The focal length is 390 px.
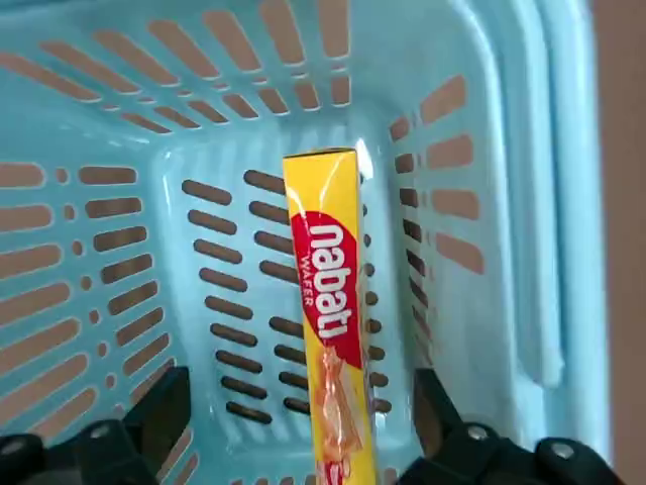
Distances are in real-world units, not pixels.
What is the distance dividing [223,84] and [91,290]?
5.17 inches

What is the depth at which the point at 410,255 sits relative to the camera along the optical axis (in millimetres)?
248

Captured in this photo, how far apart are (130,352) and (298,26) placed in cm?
20.5

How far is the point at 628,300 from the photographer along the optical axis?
28.1 cm

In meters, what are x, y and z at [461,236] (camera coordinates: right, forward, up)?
(0.052, 0.149, 0.004)

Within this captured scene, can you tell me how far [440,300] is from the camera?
0.627 feet

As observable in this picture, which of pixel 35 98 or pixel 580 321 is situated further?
pixel 35 98

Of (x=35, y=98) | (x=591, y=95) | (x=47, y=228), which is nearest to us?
(x=591, y=95)

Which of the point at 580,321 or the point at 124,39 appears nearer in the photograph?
the point at 580,321

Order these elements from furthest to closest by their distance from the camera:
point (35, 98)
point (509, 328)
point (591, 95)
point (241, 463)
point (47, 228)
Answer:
point (241, 463), point (47, 228), point (35, 98), point (509, 328), point (591, 95)

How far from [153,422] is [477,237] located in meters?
0.12

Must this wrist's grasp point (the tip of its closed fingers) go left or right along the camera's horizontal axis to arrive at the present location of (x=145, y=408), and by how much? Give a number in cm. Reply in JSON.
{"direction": "left", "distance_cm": 4.2}

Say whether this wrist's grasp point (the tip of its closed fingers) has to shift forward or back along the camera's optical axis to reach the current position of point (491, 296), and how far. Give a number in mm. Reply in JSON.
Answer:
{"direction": "back", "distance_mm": 26}

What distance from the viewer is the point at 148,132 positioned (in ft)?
0.81

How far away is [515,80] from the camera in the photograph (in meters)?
0.10

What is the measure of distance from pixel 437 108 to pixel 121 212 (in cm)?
19.8

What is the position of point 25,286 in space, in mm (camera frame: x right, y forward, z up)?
(-135, 176, -17)

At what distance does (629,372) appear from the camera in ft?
0.95

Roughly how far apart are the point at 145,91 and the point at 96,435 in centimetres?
15.1

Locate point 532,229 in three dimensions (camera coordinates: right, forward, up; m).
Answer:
(0.056, 0.105, 0.005)

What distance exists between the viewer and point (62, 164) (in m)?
0.20

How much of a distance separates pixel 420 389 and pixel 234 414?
0.23 metres

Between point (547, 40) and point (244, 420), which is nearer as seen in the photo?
point (547, 40)

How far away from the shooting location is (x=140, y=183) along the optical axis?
0.873ft

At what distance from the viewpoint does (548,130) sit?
9.8cm

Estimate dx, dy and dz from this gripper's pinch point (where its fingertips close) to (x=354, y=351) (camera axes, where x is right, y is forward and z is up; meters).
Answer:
(0.023, 0.040, -0.001)

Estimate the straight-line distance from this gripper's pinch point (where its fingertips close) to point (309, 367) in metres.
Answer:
0.04
